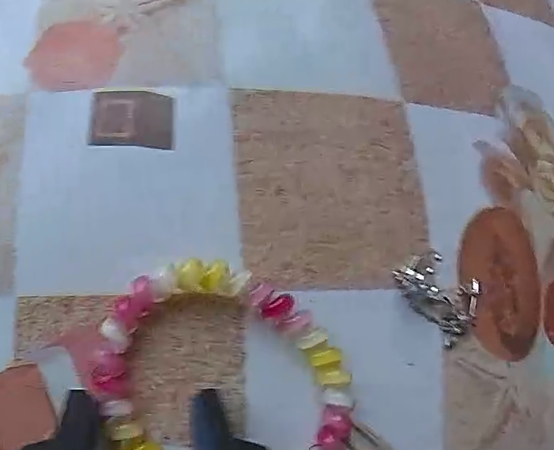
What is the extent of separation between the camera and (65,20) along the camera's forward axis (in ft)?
0.489

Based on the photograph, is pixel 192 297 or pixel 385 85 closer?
pixel 192 297

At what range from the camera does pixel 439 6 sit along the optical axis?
19.8cm

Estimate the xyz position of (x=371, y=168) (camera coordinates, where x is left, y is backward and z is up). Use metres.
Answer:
(-0.032, -0.159, 0.019)

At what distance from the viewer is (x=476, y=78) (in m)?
0.188

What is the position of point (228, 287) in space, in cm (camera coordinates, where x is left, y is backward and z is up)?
(1.3, -13.4, -1.7)

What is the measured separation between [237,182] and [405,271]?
0.060 meters

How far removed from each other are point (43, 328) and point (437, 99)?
159mm

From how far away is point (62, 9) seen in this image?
0.493 feet

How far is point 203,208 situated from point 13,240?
5.6cm

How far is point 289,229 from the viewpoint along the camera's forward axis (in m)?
0.145

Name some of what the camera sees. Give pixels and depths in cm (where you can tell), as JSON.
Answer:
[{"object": "pink-and-yellow bead bracelet", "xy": [218, 372]}, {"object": "table", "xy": [297, 56], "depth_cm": 16.6}]

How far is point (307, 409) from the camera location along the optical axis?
0.131 metres

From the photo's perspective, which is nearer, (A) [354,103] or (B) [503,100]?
(A) [354,103]

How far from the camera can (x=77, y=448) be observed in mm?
86

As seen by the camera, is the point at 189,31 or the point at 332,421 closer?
the point at 332,421

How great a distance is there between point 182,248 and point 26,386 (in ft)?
0.191

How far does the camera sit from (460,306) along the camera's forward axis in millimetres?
154
